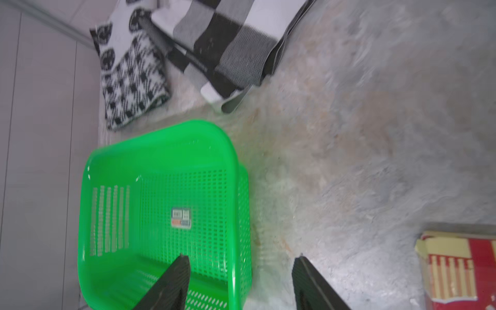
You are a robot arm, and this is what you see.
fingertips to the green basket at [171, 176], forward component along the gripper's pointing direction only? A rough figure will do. 24 cm ahead.
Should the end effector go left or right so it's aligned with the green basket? Pretty sure it's left.
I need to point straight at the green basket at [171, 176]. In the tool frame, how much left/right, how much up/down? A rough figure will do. Move the gripper 15 cm to the left and 10 cm down.
